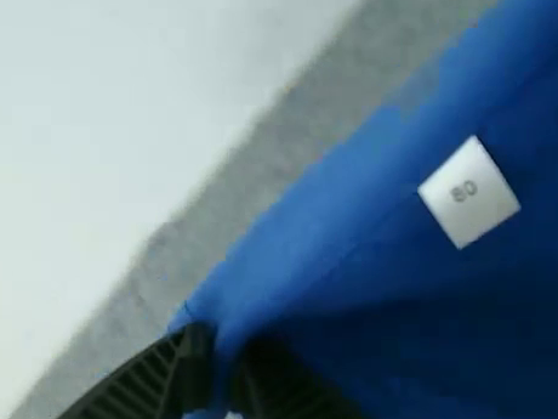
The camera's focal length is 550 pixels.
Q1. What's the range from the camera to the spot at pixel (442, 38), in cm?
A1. 29.4 cm, roughly.

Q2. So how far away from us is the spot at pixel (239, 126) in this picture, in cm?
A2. Around 35.8 cm.

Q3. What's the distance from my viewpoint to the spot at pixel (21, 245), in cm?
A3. About 33.3 cm from the camera.

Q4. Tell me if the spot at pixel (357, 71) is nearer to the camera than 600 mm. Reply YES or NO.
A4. YES

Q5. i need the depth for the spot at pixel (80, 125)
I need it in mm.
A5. I'd estimate 301 mm.

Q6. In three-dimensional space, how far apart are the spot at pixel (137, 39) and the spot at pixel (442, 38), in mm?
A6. That's roughly 157 mm.

